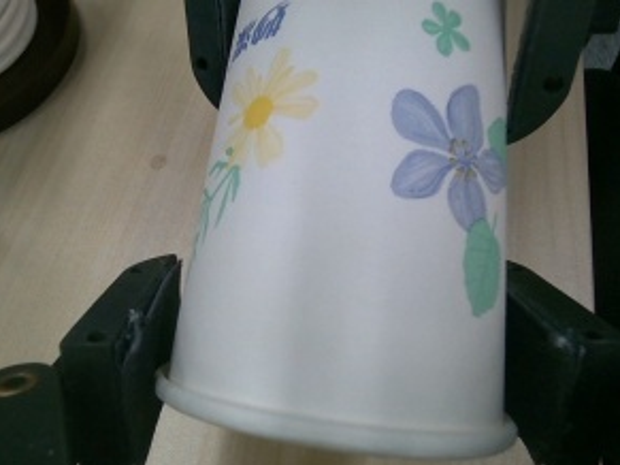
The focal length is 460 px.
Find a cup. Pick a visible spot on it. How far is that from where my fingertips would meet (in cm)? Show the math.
Where the fingertips would meet: at (316, 287), depth ≈ 11.4 cm
Cup: at (348, 214), depth ≈ 5.7 cm
Forward = object depth − fingertip depth = 5.7 − 11.4 = -5.7 cm
Right of the fingertips ≈ -0.1 cm
Down from the fingertips ≈ -1.3 cm
Straight-line distance = √(forward² + right² + down²) = √((-5.7)² + (-0.1)² + (-1.3)²) = 5.8 cm
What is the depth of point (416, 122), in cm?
6.0
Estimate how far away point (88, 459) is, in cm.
6.6
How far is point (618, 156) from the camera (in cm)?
19.8
